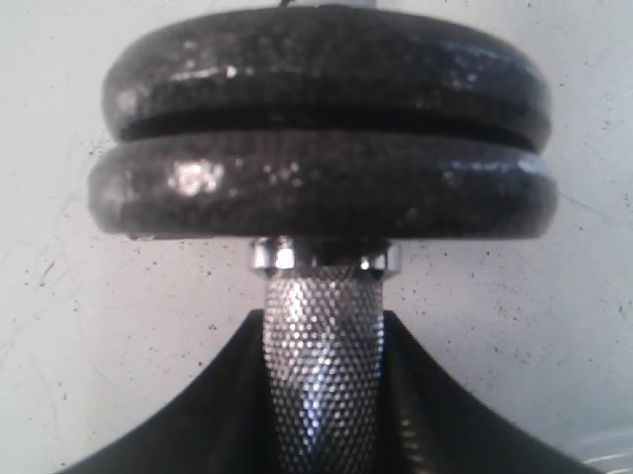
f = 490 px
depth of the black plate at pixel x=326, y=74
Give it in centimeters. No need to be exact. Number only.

6

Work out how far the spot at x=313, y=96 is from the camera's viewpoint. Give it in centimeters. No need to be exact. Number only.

6

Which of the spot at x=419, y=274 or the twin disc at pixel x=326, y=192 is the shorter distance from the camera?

twin disc at pixel x=326, y=192

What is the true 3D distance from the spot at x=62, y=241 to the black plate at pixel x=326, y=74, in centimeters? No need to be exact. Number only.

10

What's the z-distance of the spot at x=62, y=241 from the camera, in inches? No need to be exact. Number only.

5

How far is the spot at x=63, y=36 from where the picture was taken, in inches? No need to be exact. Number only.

6

